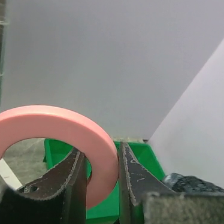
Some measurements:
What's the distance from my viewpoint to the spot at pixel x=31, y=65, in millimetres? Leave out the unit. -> 640
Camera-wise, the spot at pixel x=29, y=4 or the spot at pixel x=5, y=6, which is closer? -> spot at pixel x=5, y=6
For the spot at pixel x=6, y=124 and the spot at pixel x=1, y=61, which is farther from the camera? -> spot at pixel x=1, y=61
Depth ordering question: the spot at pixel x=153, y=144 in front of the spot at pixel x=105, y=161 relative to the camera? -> nope
